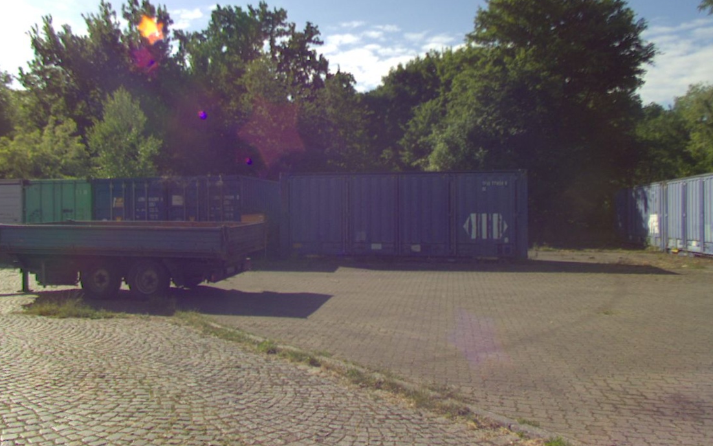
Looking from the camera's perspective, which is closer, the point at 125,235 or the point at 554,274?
the point at 125,235

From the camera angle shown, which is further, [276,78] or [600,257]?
[276,78]

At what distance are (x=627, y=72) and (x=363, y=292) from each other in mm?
25662

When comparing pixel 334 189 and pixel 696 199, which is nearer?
pixel 334 189

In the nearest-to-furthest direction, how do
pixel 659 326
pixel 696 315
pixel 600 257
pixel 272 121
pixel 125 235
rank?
pixel 659 326 < pixel 696 315 < pixel 125 235 < pixel 600 257 < pixel 272 121

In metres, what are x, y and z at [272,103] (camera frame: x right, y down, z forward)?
(-5.72, -7.90, 43.35)

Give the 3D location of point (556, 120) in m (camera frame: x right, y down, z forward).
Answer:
(10.83, -5.48, 36.44)

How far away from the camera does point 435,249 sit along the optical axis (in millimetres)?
18814

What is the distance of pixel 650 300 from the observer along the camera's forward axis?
11.2 m

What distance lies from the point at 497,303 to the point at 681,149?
37.9 m

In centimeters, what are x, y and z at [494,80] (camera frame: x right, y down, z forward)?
(663, -674, 3202)

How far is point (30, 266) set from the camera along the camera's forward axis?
40.1 ft

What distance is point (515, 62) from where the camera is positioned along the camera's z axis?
31118 millimetres

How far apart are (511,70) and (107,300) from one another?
79.6ft

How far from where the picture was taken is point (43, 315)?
9.77 m

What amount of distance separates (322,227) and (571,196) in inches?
827

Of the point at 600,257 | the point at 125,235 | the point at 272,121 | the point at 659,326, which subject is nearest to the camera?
the point at 659,326

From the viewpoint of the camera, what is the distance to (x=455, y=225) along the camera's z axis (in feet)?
61.5

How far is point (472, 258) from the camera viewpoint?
61.3ft

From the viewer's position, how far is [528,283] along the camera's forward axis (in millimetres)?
13578

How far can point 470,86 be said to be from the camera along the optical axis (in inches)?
1303

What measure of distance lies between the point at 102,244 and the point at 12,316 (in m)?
2.27

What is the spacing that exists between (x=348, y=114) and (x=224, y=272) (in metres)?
35.9
